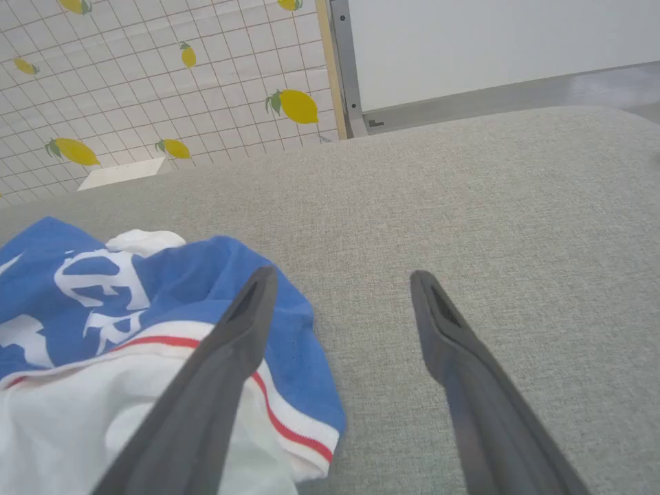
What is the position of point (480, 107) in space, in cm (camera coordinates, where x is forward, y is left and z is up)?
(100.0, -45.0, 41.7)

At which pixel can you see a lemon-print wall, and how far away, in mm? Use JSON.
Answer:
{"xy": [97, 82], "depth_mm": 735}

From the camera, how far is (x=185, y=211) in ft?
1.00

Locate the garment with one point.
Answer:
(97, 295)

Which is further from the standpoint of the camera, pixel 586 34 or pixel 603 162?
pixel 586 34

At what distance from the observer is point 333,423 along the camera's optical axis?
0.478ft

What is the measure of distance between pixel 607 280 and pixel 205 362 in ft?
0.72

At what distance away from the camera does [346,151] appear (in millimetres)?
340

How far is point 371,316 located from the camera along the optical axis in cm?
19.3

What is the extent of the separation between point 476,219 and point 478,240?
0.068 feet

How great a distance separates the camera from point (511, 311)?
7.23 inches

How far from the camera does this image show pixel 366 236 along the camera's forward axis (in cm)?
23.9

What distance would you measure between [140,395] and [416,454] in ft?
0.37

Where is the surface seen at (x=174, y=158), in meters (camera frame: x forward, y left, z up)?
(0.879, 0.403, 0.231)

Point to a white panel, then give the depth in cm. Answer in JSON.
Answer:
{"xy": [509, 41], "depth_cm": 87.5}

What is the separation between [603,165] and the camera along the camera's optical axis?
259 mm

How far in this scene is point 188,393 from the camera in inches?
2.54

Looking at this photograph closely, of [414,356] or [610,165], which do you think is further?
[610,165]

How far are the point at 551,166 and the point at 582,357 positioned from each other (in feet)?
0.54

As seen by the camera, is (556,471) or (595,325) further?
(595,325)
